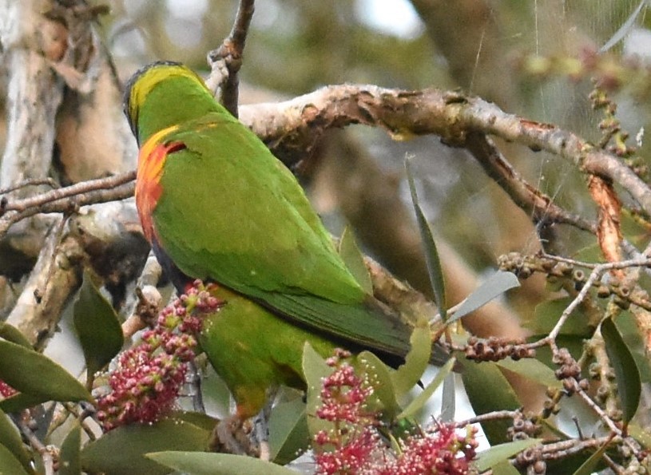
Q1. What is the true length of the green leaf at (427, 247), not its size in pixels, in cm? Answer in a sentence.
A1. It's about 8.2 cm long.

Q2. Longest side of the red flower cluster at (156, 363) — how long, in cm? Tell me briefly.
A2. 8.3 cm, roughly.

